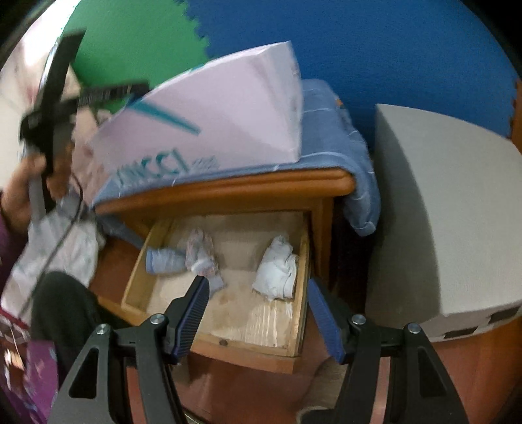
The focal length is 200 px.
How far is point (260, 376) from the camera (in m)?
0.463
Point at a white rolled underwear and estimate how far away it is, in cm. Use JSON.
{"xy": [277, 271], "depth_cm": 32.4}
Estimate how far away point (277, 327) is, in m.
0.307
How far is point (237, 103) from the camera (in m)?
0.146
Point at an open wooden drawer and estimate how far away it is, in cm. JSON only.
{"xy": [140, 261], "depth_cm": 39.9}
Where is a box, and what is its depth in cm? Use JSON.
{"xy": [212, 130], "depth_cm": 17.2}
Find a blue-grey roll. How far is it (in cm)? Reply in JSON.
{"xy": [163, 259], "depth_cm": 40.5}
